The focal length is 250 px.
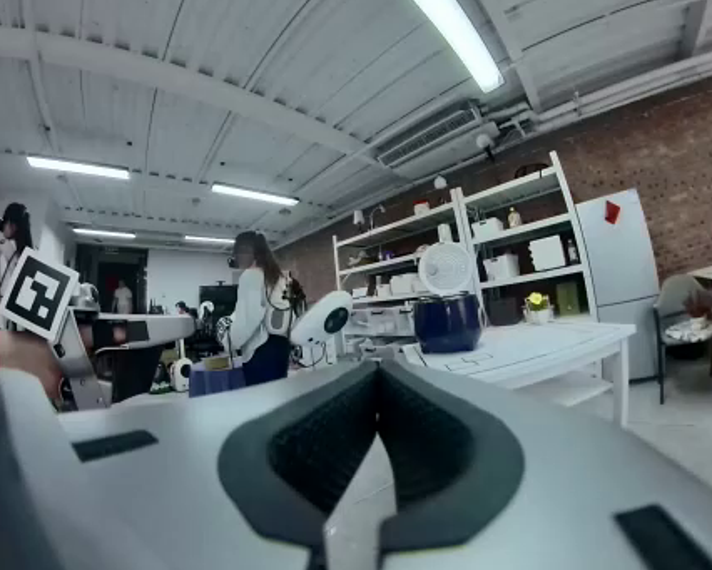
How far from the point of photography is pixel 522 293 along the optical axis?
2.362 metres

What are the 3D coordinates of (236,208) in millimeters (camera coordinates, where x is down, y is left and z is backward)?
(-1314, 2169, -4204)

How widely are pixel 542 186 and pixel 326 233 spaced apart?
3730 millimetres

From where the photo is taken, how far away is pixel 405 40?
51.62 inches

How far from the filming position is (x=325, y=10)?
105.8cm

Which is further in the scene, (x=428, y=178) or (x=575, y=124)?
(x=428, y=178)

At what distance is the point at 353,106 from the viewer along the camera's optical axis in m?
2.041

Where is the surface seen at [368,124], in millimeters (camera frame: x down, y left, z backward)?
(-1699, -110, -2344)

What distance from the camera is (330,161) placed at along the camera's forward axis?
10.035 feet

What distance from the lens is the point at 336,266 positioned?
3.622m

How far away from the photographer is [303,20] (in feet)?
3.678

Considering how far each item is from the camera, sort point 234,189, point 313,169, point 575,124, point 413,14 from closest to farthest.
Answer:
point 413,14, point 575,124, point 234,189, point 313,169

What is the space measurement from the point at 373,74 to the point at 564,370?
231.3 centimetres

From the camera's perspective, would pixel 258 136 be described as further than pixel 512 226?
Yes

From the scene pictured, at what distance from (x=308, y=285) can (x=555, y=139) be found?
15.810 ft

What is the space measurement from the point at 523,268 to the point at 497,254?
0.326 metres

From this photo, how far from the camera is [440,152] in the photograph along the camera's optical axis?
245.8 cm

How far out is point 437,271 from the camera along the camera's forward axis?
1.185 m

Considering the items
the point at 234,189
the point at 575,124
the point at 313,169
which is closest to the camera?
the point at 575,124

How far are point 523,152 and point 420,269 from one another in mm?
2246

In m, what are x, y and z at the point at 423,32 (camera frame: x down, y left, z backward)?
(-1.794, -0.457, -1.224)

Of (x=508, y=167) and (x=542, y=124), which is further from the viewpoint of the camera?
(x=508, y=167)

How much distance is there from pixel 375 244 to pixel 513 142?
232.4 cm
